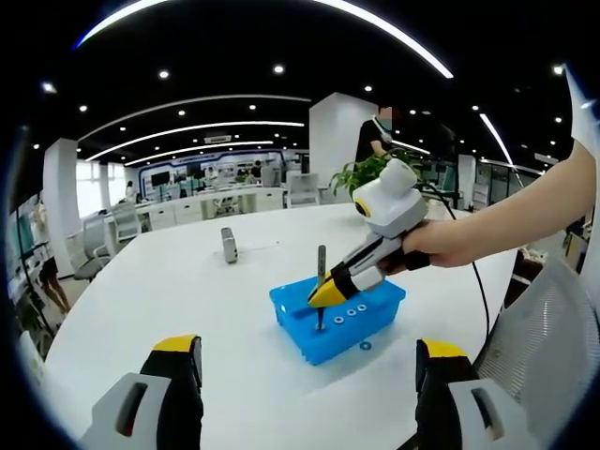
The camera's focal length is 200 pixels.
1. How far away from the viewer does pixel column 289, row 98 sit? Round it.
About 2.97 metres from the camera.
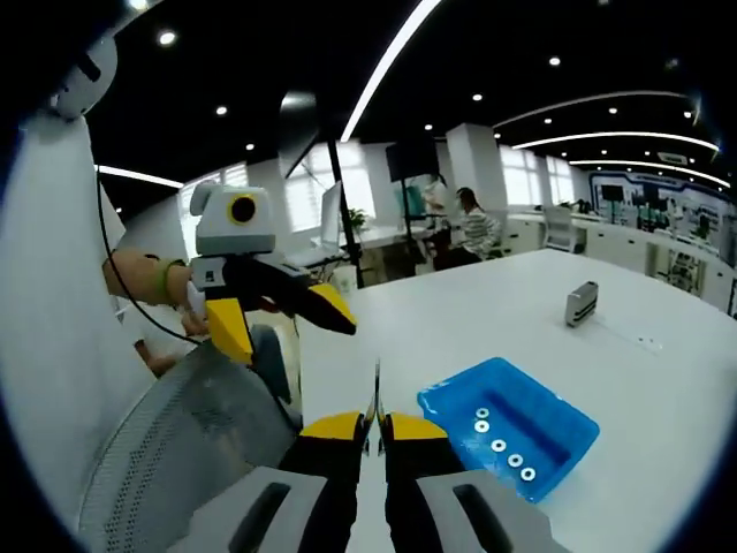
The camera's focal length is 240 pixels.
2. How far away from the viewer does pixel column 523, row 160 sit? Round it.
About 4.07 metres from the camera.
